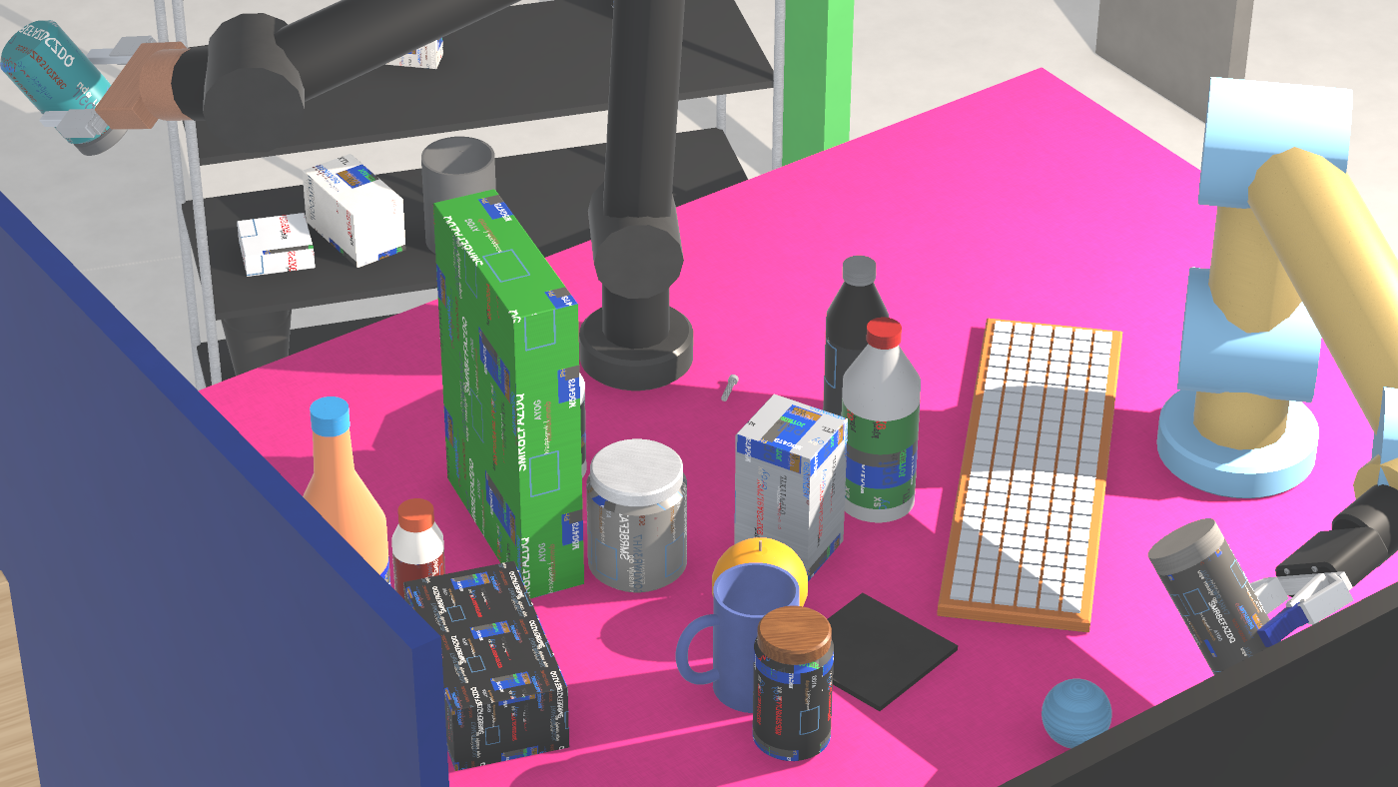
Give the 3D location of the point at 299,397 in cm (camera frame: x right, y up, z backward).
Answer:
(-37.2, -0.4, -306.2)

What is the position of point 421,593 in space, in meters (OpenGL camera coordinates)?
(-0.230, -0.166, -2.731)

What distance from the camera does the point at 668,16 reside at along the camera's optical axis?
2.864 m

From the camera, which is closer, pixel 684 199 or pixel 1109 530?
pixel 1109 530

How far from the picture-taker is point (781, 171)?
3.381 metres

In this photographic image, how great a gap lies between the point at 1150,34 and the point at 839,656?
224.8 centimetres

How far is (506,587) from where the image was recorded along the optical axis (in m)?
2.738

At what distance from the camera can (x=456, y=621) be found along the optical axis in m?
2.702

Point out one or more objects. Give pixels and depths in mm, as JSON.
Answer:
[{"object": "jar", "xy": [636, 515], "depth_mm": 2779}]

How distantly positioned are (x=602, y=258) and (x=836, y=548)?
34.8 centimetres

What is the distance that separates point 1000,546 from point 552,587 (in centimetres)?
39.1

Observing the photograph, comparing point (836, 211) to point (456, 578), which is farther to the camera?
point (836, 211)

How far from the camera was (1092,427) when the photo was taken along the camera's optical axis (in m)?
3.001

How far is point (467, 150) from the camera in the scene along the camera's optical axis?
12.319ft

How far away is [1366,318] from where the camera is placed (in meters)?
2.639

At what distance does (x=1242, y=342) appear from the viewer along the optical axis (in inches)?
112.95

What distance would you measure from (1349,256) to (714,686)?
62.8 centimetres

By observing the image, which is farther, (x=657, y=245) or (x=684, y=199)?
(x=684, y=199)
